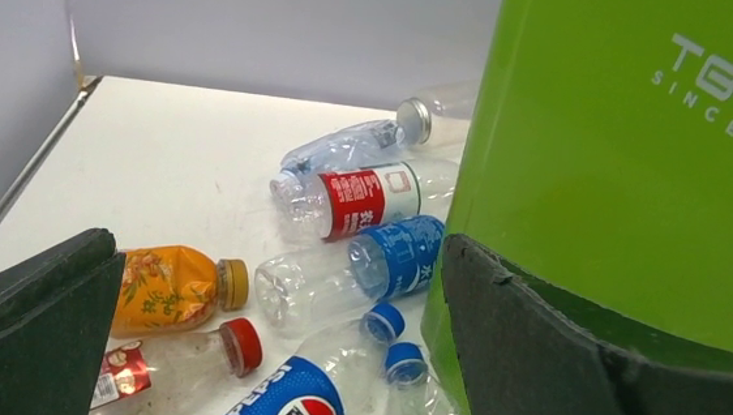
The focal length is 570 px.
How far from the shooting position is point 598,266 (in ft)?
0.908

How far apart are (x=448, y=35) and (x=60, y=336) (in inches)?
24.96

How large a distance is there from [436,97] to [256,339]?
368 millimetres

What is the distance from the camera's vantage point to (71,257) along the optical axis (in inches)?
4.41

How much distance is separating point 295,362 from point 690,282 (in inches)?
9.97

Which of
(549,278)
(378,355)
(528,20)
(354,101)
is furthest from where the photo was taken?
(354,101)

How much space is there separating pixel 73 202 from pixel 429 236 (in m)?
0.348

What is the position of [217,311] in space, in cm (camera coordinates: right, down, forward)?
(-12.7, 8.7, 46.8)

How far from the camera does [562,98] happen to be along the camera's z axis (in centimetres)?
27.1

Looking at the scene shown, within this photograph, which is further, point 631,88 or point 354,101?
point 354,101

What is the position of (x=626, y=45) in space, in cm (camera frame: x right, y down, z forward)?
(10.2, -6.4, 23.2)

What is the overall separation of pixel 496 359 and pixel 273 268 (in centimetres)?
36.1

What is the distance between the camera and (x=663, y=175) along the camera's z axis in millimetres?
231

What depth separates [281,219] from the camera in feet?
1.848

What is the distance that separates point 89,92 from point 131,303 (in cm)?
40.6

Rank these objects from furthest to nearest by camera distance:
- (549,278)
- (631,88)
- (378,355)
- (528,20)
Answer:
(378,355) > (549,278) > (528,20) > (631,88)

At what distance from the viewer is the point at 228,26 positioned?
66.7 centimetres

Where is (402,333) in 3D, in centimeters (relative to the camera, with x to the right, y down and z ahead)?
(2.8, 10.5, 48.7)

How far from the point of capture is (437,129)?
65.5cm

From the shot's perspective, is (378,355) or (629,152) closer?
(629,152)

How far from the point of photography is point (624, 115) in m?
0.241

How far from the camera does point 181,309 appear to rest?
0.429 metres

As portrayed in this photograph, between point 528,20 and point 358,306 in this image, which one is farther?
point 358,306
